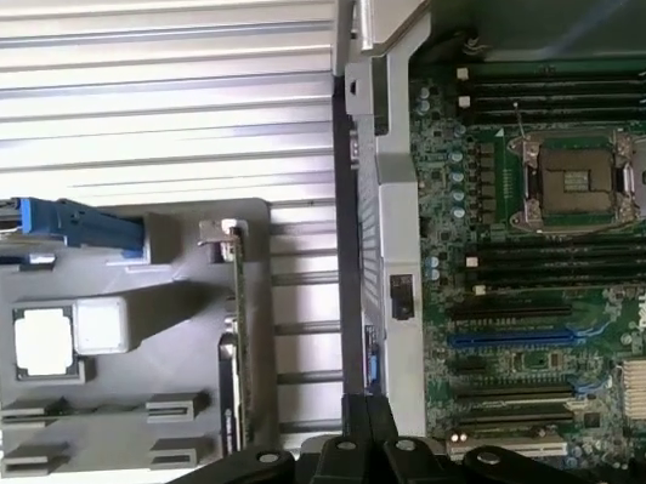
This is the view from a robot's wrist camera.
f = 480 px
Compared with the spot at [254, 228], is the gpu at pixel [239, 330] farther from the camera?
No.

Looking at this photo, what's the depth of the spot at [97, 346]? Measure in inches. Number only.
9.1

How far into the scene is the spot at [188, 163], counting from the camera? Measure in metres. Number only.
0.380

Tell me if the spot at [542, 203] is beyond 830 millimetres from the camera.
No.

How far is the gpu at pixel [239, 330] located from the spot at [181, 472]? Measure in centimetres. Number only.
15.7

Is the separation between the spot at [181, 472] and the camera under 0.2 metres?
No.

